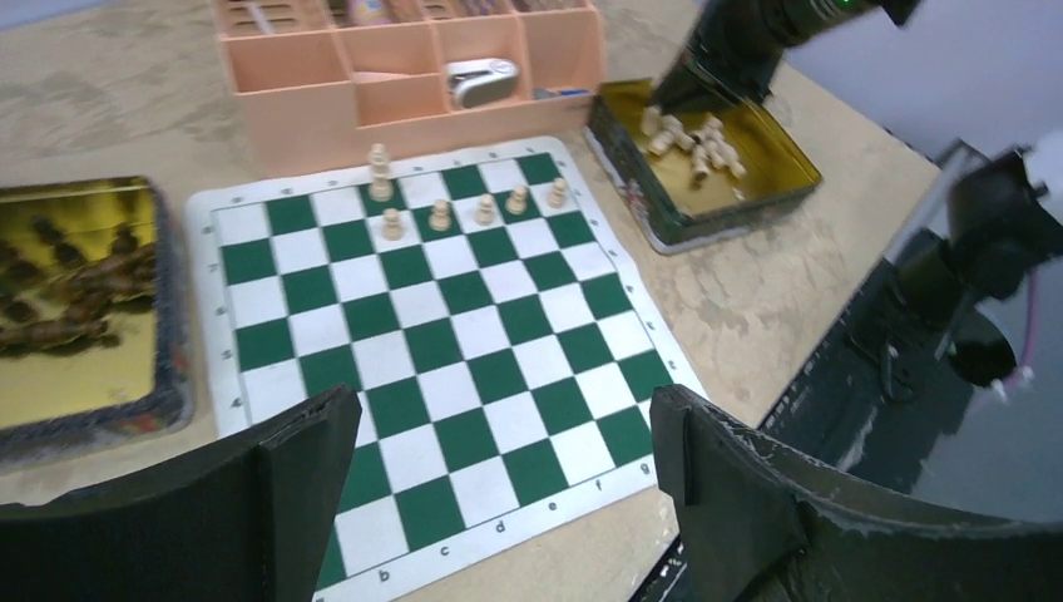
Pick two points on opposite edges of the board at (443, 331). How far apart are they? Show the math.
Actual span ≈ 33.2 cm
Opposite edges: (220, 429), (624, 252)
Span in pixels = √((624 - 220)² + (429 - 252)²) = 441 px
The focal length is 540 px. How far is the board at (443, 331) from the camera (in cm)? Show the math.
Depth = focal length × actual span / span in pixels = 540 × 33.2 / 441 = 40.7 cm
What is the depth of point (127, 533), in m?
0.064
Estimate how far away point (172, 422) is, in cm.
32.6
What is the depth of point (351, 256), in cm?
42.3
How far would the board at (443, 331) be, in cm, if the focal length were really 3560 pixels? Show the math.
Depth = focal length × actual span / span in pixels = 3560 × 33.2 / 441 = 268.0 cm
